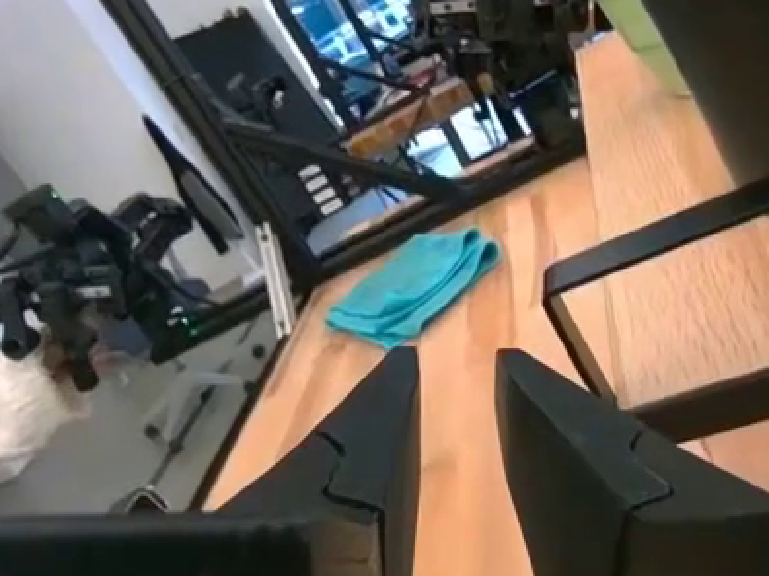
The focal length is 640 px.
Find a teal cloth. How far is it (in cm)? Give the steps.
Location: (439, 265)
Edges: (359, 335), (474, 230)
Size in the image = sqrt((474 - 359)**2 + (335 - 230)**2) = 156 px
Physical size ~ 15.5 cm
Distance from the camera = focal length * physical size / size in the image = 640 * 15.5 / 156 = 63.6 cm
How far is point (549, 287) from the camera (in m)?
0.12
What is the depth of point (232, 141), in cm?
78.1
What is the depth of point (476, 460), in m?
0.38
